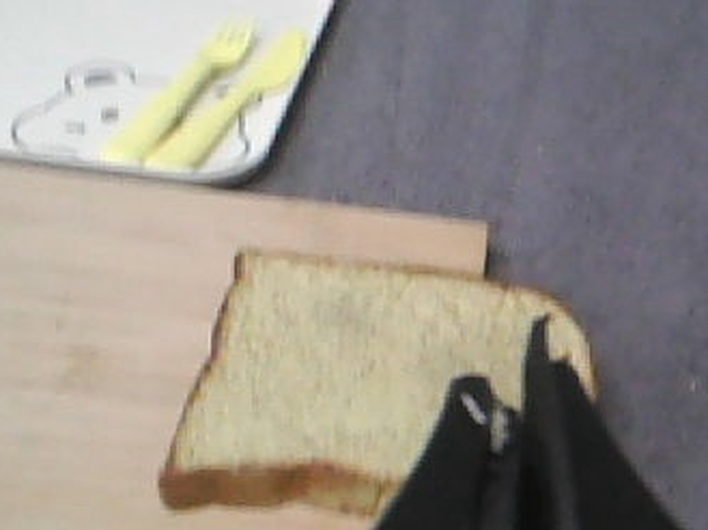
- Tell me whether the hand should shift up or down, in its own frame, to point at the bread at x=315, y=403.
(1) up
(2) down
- (2)
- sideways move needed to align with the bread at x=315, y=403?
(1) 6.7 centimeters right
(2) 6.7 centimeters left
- (2)
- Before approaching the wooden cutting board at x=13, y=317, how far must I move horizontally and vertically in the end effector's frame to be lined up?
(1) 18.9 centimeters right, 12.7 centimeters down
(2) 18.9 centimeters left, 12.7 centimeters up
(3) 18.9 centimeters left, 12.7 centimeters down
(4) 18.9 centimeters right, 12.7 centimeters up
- (3)
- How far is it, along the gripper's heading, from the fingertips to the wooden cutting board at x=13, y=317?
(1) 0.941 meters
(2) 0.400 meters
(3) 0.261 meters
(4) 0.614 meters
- (3)
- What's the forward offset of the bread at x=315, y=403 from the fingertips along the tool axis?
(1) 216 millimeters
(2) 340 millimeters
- (1)
